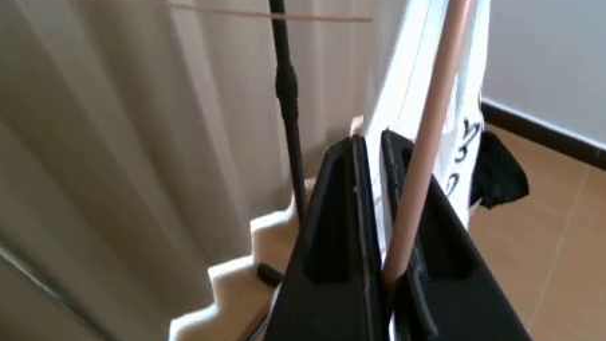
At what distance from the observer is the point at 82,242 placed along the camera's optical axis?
77.9 cm

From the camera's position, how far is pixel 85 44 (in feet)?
2.023

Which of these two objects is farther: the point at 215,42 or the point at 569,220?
the point at 569,220

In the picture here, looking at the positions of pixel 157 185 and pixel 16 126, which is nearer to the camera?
pixel 16 126

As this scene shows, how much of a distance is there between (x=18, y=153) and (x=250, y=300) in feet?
2.654

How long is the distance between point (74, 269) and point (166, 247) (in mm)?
214

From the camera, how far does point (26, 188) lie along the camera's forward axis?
64.9 centimetres

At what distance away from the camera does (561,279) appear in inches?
47.34

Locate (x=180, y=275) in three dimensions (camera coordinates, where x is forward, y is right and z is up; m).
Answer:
(1.068, -0.291, -0.252)

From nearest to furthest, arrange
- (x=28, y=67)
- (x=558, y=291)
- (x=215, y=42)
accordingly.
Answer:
(x=28, y=67) → (x=215, y=42) → (x=558, y=291)

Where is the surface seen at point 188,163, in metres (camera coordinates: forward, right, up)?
(0.904, -0.230, 0.015)

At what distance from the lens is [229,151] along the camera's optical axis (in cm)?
99.4

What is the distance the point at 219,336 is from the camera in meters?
1.222

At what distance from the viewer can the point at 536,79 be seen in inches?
54.11

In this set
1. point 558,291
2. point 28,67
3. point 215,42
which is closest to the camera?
point 28,67

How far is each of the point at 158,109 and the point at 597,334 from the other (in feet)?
3.934

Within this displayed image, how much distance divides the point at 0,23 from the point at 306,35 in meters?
0.573

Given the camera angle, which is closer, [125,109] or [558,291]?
[125,109]

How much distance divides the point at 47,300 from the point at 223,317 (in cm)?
57.2

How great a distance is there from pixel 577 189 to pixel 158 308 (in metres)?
1.347

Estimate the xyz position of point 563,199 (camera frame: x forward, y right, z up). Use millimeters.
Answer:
(1387, 871, -96)

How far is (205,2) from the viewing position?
2.397 feet

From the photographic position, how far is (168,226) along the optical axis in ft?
3.115
